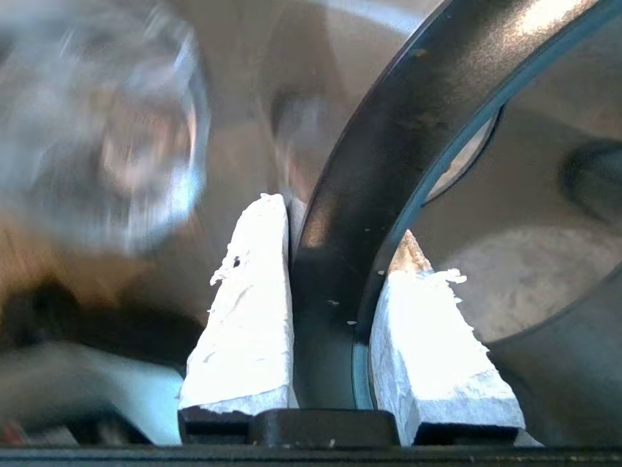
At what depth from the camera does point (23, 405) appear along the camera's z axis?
479 millimetres

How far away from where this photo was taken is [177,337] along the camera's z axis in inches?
26.94

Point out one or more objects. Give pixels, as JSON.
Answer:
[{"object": "bag", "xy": [80, 137]}]

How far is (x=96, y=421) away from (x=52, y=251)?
0.293 meters

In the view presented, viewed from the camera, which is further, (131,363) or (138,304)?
(138,304)

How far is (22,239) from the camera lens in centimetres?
63.6

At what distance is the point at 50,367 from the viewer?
47.3 cm

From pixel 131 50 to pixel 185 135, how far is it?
0.083 metres

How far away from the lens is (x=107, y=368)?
1.646ft

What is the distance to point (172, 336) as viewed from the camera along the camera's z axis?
682 mm

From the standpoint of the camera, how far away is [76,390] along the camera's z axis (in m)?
0.494

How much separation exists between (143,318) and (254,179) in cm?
32.2

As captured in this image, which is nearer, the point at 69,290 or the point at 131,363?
the point at 131,363

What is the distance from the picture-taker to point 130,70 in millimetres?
354

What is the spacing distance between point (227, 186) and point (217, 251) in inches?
4.86

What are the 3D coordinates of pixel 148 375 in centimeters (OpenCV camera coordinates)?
(-21.0, 18.3, 52.5)

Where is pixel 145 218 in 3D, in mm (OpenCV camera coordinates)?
(-155, -14, 383)
